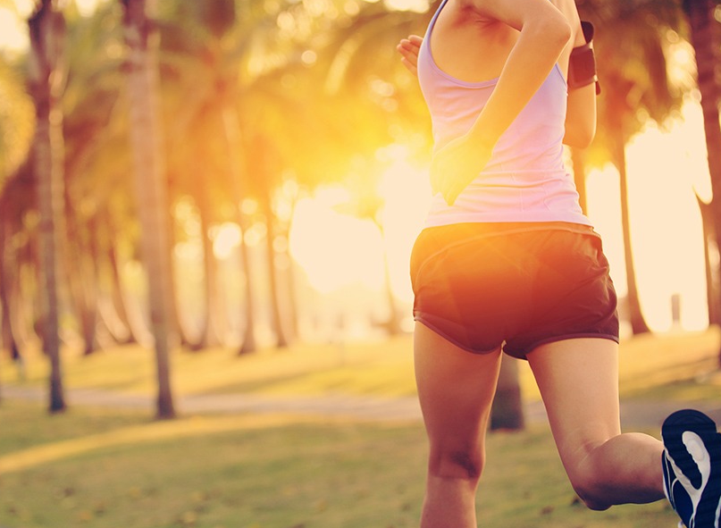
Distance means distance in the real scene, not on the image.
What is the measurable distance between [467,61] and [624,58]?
66.6 feet

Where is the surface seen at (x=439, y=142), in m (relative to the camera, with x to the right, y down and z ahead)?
(0.21, -0.32, 2.79)

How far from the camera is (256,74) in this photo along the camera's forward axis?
3293cm

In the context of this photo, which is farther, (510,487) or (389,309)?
(389,309)

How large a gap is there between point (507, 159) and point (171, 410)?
47.6 feet

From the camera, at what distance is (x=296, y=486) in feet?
29.9

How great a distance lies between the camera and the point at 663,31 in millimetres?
21627

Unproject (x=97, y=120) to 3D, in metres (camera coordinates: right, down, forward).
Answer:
(-9.61, -5.26, 38.56)

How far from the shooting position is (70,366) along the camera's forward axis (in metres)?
35.7

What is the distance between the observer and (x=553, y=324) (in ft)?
8.38

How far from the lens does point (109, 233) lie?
1813 inches

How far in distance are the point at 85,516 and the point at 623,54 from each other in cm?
1643

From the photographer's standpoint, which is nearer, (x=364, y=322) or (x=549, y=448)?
(x=549, y=448)

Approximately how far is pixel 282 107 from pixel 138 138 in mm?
16846

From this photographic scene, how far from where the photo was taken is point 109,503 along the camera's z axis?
9.12m

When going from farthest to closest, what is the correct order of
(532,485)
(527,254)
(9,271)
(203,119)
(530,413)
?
(9,271), (203,119), (530,413), (532,485), (527,254)

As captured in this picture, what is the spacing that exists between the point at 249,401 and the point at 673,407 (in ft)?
30.0

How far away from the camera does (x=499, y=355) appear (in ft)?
9.03

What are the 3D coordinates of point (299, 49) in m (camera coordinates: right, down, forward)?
(-1.84, -6.49, 31.89)

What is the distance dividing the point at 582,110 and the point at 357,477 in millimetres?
6667

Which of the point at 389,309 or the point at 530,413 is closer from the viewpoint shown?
the point at 530,413

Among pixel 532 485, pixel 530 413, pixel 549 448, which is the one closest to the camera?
pixel 532 485

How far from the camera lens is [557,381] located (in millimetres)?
2549
